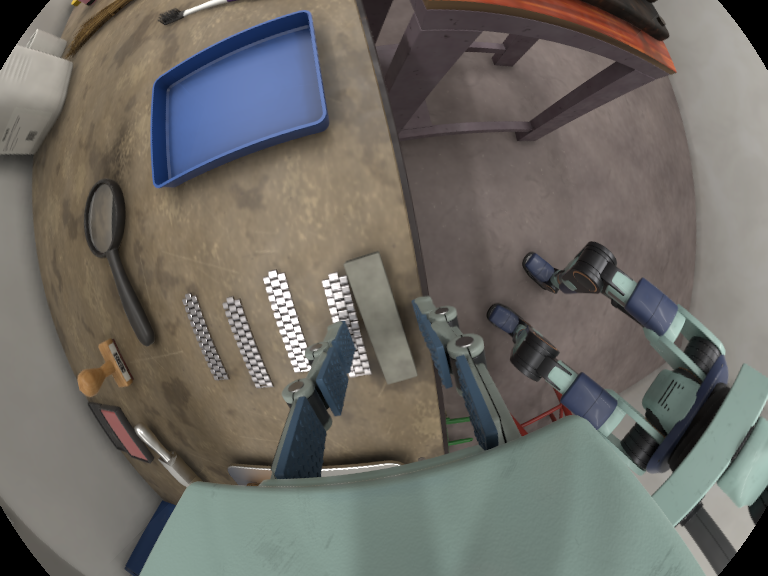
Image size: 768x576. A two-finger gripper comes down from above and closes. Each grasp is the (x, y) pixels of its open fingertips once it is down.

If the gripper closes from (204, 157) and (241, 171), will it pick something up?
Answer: No

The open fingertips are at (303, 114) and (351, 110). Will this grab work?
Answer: Yes

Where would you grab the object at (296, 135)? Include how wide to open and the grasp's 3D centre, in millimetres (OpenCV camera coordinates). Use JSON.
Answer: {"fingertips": [[213, 144], [231, 185]], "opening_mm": 41, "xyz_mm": [-122, -93, 160]}

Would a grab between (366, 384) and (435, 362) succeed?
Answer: No

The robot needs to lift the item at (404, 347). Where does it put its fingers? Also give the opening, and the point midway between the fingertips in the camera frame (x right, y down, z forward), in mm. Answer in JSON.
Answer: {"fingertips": [[353, 328], [414, 310]], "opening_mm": 47, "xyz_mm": [0, 24, 196]}

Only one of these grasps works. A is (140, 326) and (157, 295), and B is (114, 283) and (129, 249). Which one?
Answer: B

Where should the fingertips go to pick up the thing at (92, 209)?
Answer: [[112, 279], [136, 262]]

